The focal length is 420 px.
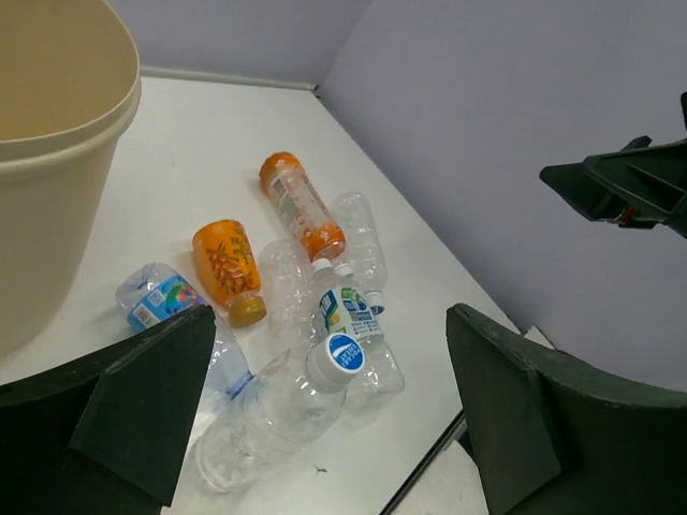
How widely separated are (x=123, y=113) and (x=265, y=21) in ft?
2.135

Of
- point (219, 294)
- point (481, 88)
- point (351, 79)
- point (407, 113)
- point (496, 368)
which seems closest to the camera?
point (496, 368)

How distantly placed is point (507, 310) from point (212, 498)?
0.689 m

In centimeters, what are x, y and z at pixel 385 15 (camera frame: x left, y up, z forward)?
(-8.4, 52.9, 88.8)

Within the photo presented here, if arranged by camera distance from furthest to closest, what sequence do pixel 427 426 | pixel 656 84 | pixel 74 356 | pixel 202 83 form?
pixel 202 83 → pixel 656 84 → pixel 427 426 → pixel 74 356

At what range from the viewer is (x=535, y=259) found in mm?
814

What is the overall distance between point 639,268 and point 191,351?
2.628 feet

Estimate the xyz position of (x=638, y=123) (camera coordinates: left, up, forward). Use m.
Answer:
(-0.468, 0.225, 0.667)

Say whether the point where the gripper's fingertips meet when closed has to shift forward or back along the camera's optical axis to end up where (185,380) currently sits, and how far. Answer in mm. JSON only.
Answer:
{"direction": "back", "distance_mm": 27}

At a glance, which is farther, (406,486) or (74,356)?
(406,486)

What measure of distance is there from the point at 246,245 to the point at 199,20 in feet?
1.511

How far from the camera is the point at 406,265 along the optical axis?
0.737 meters

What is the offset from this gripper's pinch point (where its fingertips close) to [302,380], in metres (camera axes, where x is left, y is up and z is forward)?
(0.022, -0.058, 0.116)

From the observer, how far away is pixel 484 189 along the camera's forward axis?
0.844 m

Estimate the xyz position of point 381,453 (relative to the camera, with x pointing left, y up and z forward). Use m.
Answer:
(-0.040, -0.216, 0.477)

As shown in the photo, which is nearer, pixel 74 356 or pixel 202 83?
pixel 74 356

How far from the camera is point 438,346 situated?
651 millimetres

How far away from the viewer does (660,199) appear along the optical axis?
1.137ft

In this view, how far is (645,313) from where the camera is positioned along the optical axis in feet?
2.365

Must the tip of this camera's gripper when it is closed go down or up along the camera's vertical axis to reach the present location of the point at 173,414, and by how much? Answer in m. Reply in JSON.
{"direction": "down", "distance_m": 0.025}

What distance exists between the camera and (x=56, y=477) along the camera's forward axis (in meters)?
0.069

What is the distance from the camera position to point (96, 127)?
0.219 meters

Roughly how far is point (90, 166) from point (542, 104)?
2.447ft

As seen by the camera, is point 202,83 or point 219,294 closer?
point 219,294

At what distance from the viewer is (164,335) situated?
0.109 metres

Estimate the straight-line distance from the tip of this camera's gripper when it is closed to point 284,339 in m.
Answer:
0.312

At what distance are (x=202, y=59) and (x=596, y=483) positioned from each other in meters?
0.863
